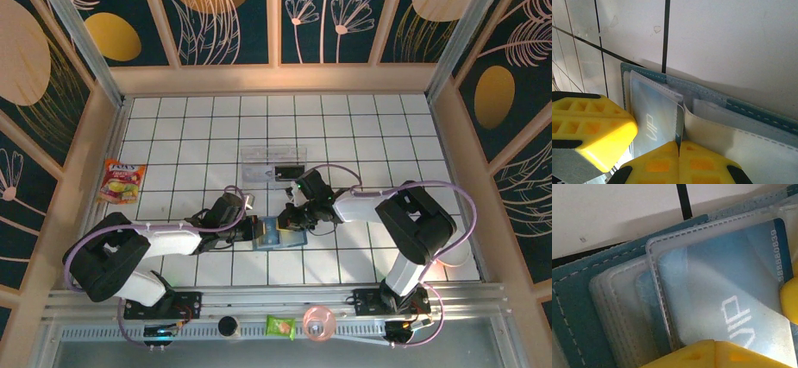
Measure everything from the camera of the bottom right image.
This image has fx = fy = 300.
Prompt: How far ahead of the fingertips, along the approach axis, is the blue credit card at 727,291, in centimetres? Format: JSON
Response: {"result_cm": 1.5}

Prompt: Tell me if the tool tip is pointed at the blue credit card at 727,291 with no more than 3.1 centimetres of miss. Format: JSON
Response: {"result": true}

